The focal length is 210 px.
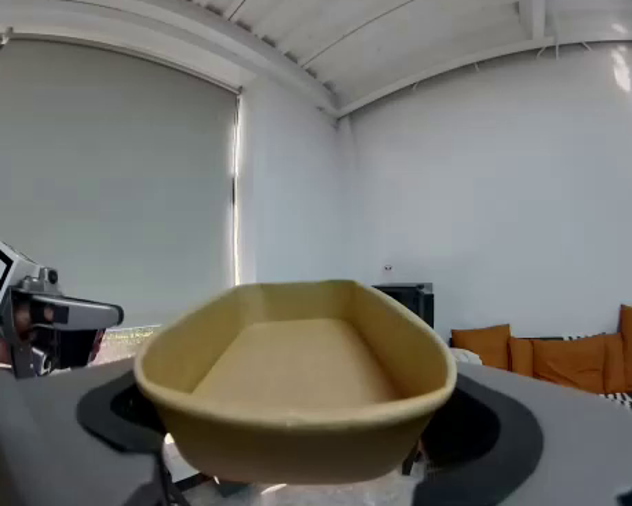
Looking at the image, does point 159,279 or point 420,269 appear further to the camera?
point 420,269

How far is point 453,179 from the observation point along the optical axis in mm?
1401

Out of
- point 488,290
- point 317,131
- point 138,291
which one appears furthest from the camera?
point 317,131

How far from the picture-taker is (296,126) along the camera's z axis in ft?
5.06

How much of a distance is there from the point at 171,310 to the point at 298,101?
1870 millimetres

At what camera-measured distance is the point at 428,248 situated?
1526 millimetres

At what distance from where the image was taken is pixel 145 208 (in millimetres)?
877

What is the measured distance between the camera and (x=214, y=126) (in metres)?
1.20

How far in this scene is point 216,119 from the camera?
1.21 metres

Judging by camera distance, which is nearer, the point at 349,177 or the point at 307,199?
the point at 307,199

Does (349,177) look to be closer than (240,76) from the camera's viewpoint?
No

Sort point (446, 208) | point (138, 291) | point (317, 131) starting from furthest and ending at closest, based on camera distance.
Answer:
point (317, 131) > point (446, 208) > point (138, 291)

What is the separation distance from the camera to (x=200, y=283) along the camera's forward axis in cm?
108.1

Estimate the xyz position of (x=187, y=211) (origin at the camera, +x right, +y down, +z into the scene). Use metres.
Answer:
(-0.730, -0.244, 1.058)

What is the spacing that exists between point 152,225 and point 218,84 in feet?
3.82

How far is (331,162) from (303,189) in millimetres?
551

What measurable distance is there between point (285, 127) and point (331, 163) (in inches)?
22.29

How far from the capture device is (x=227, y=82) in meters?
1.25

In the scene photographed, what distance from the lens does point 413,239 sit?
160.6 centimetres

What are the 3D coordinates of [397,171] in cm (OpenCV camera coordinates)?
(70.4, -70.0, 169.5)

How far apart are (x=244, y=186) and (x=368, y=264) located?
1.22 meters

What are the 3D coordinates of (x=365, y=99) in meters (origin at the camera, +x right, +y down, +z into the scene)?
(0.483, -1.431, 1.703)

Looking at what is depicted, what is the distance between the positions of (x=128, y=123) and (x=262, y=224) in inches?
39.05
